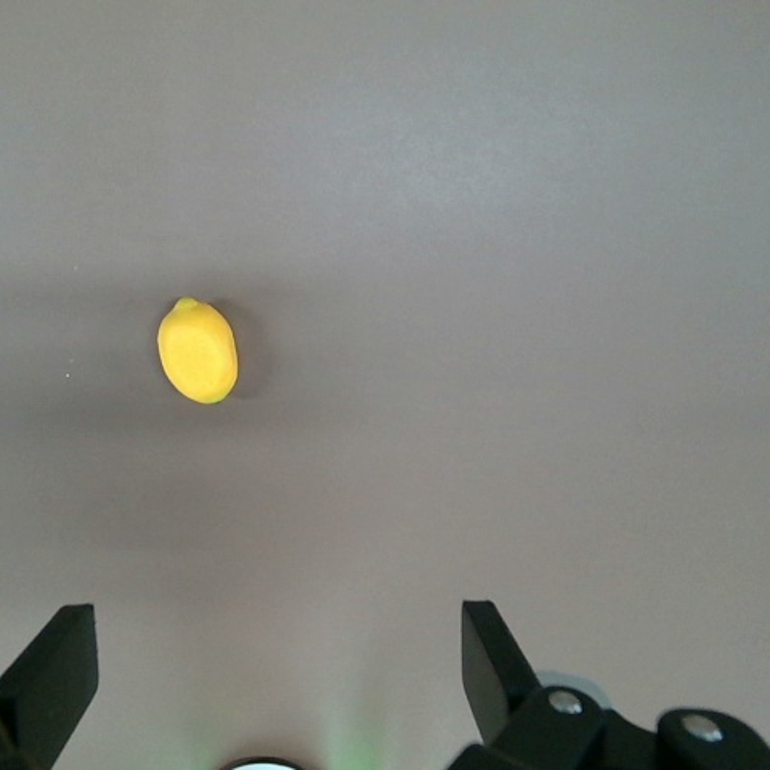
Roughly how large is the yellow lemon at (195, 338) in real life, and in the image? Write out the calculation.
Actual size ≈ 8.8 cm
Endpoints: (188, 298), (206, 402)
Size in pixels = √((206 − 188)² + (402 − 298)²) = 106 px
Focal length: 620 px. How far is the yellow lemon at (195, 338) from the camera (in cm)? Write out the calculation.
Depth = focal length × actual size / size in pixels = 620 × 8.8 / 106 = 51.5 cm
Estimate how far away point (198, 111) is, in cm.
50.5
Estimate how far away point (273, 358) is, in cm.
56.0
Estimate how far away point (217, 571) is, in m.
0.620
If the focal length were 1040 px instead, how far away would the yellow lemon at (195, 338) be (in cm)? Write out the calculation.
Depth = focal length × actual size / size in pixels = 1040 × 8.8 / 106 = 86.3 cm
